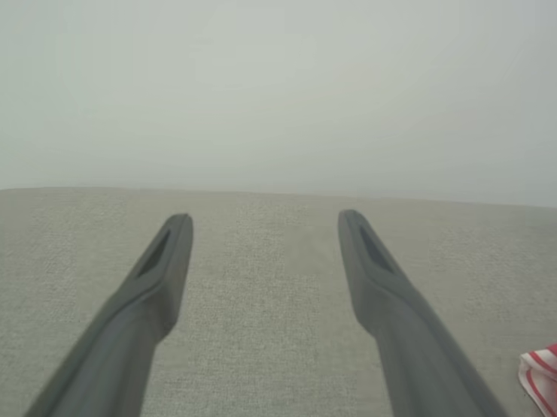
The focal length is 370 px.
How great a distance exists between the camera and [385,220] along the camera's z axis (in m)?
0.420

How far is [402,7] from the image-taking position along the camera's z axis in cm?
52.4

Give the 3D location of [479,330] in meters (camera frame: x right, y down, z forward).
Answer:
(0.154, 0.093, 0.279)

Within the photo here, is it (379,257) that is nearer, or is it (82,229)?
(379,257)

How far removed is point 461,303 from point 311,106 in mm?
393

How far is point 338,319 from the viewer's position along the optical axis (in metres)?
0.284

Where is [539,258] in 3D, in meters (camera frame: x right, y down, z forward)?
(0.264, 0.051, 0.365)

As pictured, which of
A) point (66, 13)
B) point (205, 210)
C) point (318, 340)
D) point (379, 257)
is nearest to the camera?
point (379, 257)

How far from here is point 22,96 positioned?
591mm

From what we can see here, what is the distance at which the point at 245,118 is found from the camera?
1.982ft

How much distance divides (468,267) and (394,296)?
0.315m

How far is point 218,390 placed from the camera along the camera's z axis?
0.233 metres

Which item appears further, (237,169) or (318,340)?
(237,169)

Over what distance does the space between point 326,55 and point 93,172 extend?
1.474 feet

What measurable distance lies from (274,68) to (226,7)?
110 millimetres

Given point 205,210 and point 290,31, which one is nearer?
point 205,210

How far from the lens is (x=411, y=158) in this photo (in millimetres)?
641

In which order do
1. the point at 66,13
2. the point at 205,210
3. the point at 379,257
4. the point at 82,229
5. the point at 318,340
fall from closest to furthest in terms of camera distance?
the point at 379,257, the point at 318,340, the point at 82,229, the point at 205,210, the point at 66,13

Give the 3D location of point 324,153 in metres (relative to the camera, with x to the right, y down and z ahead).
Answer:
(0.080, -0.096, 0.635)

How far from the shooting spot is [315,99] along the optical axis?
1.933ft

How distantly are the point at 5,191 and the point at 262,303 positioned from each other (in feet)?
1.332

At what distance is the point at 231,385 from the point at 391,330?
0.192 metres

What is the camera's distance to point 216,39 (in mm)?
545
